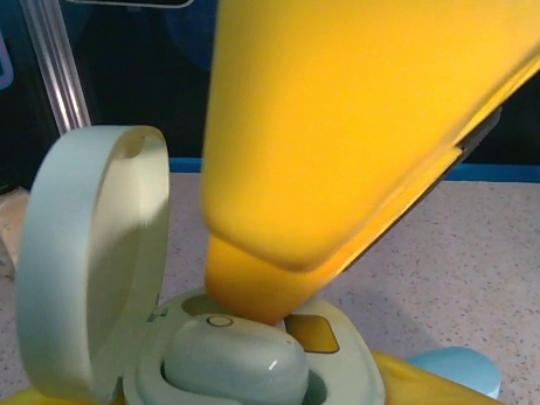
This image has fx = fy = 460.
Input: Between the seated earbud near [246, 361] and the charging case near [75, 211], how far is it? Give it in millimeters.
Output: 30 mm
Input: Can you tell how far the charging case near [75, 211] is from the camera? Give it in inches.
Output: Roughly 2.0 in.
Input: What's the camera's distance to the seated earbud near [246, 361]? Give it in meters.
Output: It's about 0.061 m away.
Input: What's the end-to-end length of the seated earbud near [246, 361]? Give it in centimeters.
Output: I'd say 2.0 cm.
